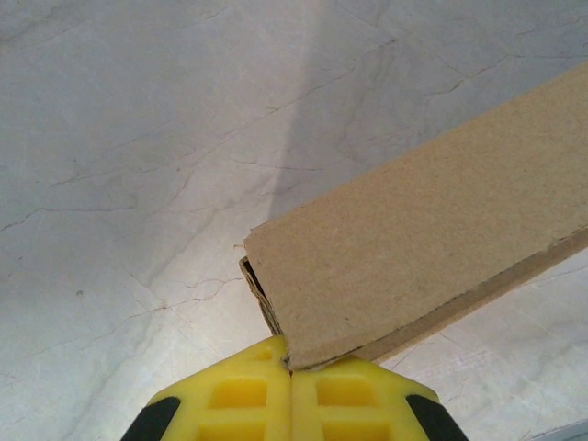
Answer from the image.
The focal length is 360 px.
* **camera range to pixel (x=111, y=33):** 243 mm
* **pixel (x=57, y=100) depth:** 237 mm
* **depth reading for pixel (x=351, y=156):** 241 mm
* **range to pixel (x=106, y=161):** 235 mm
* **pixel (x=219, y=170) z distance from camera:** 237 mm
